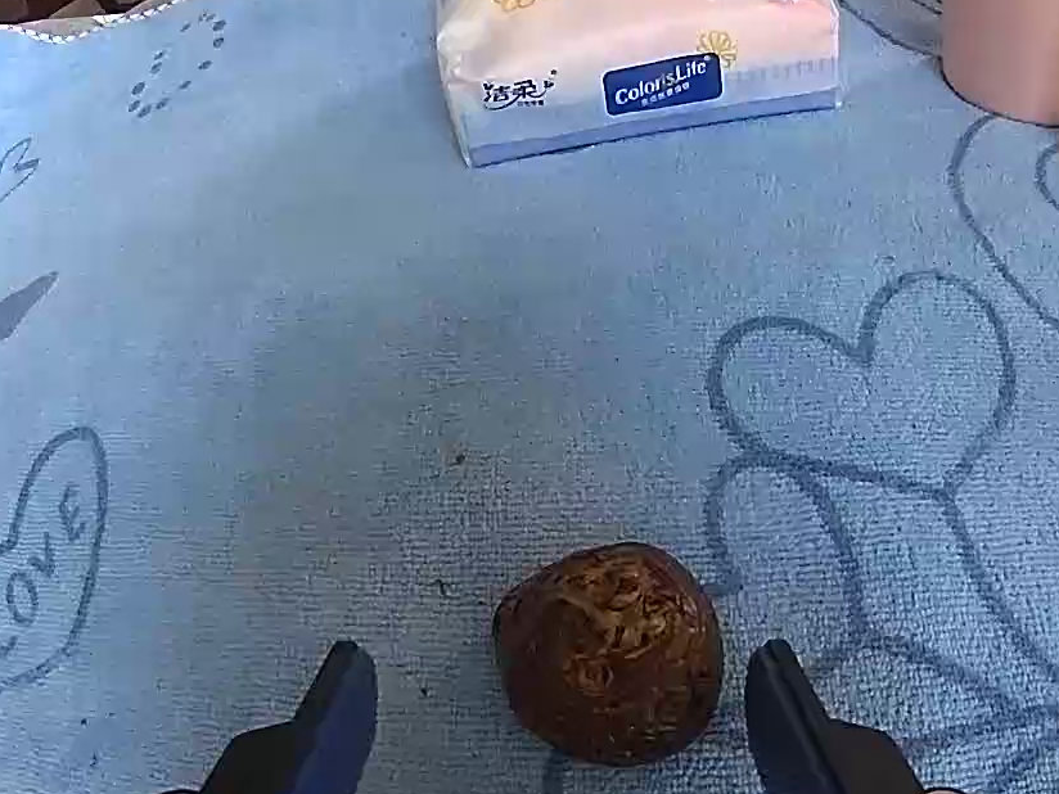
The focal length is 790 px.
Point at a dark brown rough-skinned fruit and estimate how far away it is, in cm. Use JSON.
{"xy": [609, 641], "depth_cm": 12.4}
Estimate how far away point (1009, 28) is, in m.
0.200
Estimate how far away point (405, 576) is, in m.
0.159
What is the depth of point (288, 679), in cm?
15.0
